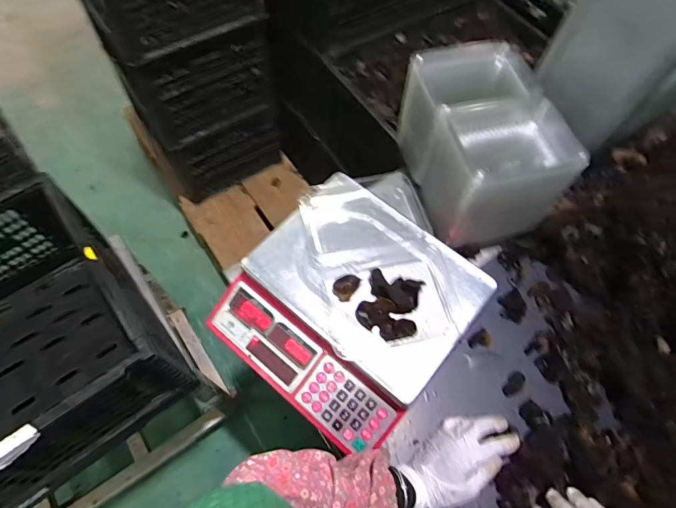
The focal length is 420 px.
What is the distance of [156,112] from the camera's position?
1139mm

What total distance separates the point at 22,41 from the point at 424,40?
1.973 metres

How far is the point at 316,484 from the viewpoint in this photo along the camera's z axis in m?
0.435

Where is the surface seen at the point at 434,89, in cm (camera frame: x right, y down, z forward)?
(17.6, -29.9, 76.8)

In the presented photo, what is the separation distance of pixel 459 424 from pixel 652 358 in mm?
290

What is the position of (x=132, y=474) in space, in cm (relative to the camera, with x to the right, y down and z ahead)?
(-51.9, 55.7, 106.6)

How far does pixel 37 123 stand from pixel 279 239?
1.776 meters

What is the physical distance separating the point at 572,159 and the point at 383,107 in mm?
487

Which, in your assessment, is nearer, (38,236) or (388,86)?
(38,236)

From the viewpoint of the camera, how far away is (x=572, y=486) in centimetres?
53.9

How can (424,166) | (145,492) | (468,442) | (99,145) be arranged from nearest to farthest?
(468,442)
(424,166)
(145,492)
(99,145)

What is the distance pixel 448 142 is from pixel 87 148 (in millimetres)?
1520

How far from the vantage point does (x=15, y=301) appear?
0.836m

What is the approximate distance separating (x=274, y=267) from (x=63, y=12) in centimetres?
220.8

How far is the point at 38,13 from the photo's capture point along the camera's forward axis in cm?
201.6

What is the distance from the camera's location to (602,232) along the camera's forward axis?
0.650 meters

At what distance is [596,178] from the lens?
67.4 cm

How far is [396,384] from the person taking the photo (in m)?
0.528

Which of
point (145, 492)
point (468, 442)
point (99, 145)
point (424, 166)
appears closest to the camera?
point (468, 442)

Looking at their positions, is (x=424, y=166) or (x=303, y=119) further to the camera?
(x=303, y=119)

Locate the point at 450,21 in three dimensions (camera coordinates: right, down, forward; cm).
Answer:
(30.1, -62.0, 112.6)

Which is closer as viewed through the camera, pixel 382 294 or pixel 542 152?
pixel 382 294

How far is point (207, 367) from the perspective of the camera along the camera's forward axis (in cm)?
125.7
